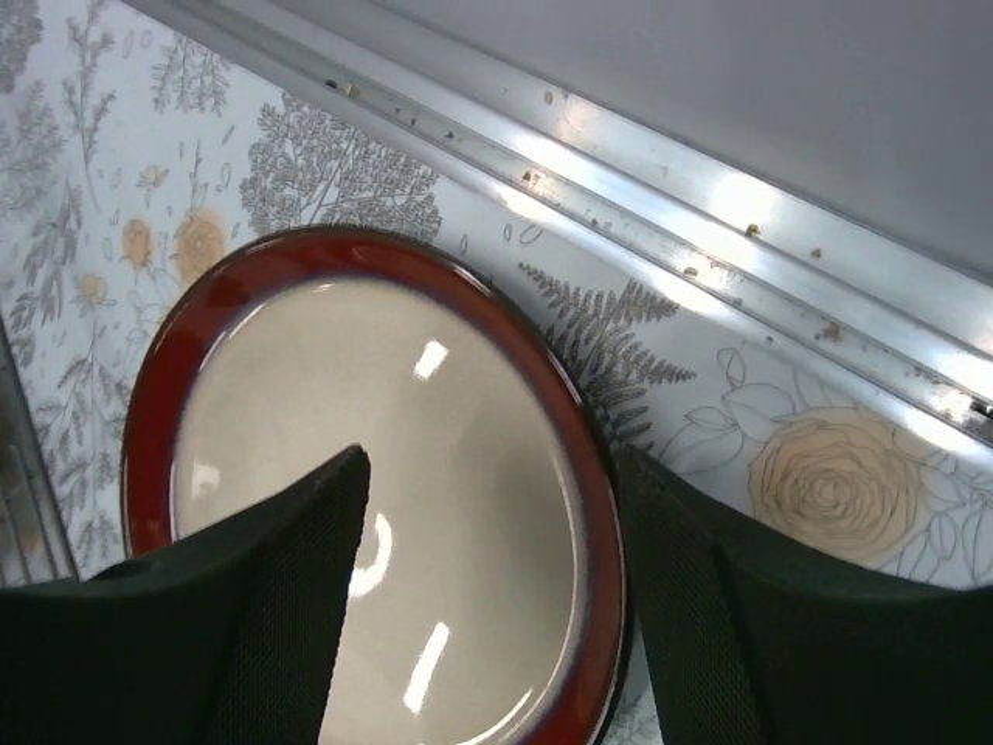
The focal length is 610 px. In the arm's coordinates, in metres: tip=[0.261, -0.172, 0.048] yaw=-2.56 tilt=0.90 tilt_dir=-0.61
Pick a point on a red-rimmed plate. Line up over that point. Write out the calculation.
Red-rimmed plate: at (326, 340)
Going straight down, the gripper lands at: (538, 440)
Gap right in the picture: about -0.076 m
Gap up in the picture: about 0.030 m
Picture right, in the arm's axes = (cos(yaw), sin(yaw)) = (cos(-2.56), sin(-2.56)) = (-0.836, -0.549)
Picture up, in the arm's axes = (-sin(yaw), cos(yaw)) = (0.549, -0.836)
Move = gap right * picture right + gap up * picture up = -0.076 * (-0.836, -0.549) + 0.030 * (0.549, -0.836) = (0.080, 0.017) m
New position = tip + move = (0.261, -0.172) + (0.080, 0.017) = (0.341, -0.155) m
Length of the move = sqrt(0.080^2 + 0.017^2) = 0.082 m
Already lined up (within 0.02 m)? 0.082 >= 0.02, so no
